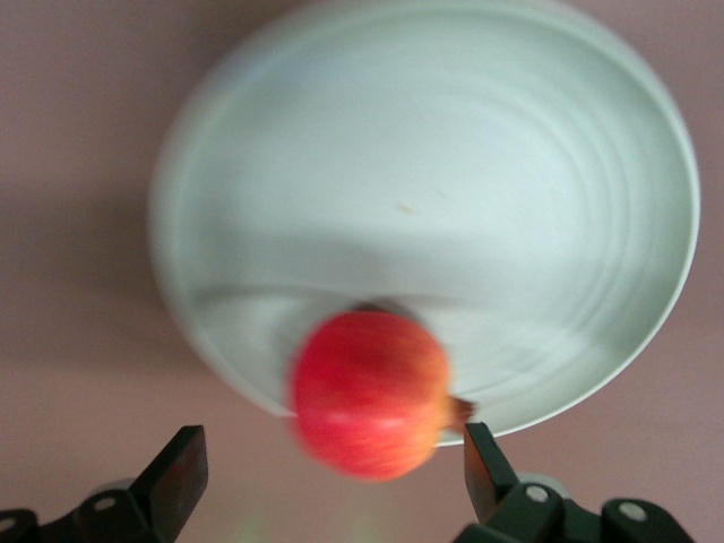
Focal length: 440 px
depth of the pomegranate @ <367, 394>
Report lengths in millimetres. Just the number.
177
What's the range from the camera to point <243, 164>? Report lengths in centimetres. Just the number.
17.8
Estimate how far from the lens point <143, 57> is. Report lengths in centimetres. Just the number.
16.4
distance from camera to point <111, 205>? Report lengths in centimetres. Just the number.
20.0
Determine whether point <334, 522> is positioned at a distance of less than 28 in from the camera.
Yes.
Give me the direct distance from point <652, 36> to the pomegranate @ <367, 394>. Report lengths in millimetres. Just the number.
169
